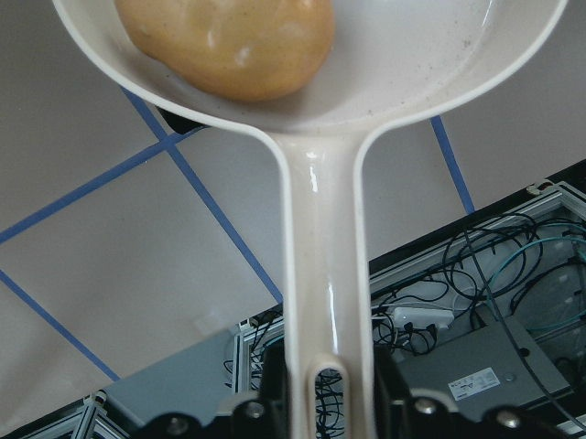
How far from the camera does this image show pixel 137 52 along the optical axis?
0.219 metres

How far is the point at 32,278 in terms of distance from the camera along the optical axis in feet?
1.531

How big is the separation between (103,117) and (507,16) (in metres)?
0.338

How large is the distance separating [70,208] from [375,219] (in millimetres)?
320

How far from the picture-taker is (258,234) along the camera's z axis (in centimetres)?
46.7

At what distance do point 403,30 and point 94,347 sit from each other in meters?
0.499

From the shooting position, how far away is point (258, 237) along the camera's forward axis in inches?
18.43

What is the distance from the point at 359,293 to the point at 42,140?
1.214ft

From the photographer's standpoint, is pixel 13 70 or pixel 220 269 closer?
pixel 13 70

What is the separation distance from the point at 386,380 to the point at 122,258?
15.90 inches

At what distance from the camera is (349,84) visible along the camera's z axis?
22.0 centimetres

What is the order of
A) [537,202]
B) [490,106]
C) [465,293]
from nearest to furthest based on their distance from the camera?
1. [490,106]
2. [537,202]
3. [465,293]

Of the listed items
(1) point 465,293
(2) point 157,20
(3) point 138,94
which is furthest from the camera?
(1) point 465,293

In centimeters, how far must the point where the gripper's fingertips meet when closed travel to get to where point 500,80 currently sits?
13.5

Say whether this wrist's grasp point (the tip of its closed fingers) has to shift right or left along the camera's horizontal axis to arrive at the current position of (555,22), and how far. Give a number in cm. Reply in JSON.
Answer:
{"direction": "right", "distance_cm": 9.3}

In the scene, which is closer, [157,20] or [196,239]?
[157,20]

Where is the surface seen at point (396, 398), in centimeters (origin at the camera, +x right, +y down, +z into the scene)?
(2.8, 4.9, 11.5)

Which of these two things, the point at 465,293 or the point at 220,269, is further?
the point at 465,293

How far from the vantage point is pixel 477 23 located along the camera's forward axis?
0.210m

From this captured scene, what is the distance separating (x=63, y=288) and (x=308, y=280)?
16.60 inches

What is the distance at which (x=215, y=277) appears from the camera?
489mm

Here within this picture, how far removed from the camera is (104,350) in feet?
1.730

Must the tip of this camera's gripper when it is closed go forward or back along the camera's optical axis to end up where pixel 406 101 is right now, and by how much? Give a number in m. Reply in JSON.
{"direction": "forward", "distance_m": 0.051}

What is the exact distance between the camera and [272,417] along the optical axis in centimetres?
10.8

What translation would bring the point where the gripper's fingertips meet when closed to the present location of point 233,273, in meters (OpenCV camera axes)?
(-0.082, 0.005, 0.329)

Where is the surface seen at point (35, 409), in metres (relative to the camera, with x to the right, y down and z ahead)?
(-0.348, 0.255, 0.567)

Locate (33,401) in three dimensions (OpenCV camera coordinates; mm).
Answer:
(-347, 242, 561)
